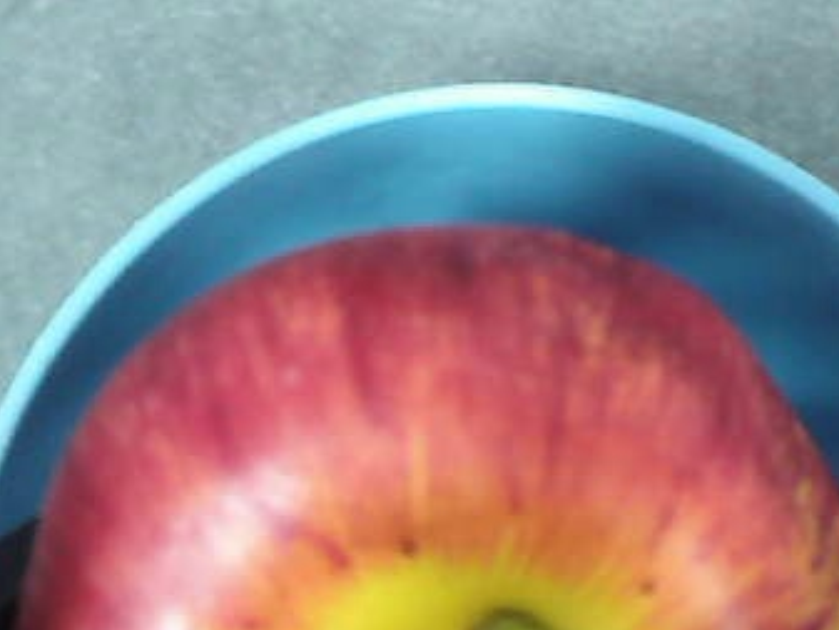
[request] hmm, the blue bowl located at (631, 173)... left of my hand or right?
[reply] Right.
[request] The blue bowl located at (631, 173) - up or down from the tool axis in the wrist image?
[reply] Up.
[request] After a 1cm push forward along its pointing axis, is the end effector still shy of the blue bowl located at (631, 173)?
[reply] Yes.
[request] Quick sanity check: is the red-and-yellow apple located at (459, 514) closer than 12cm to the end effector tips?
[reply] Yes.
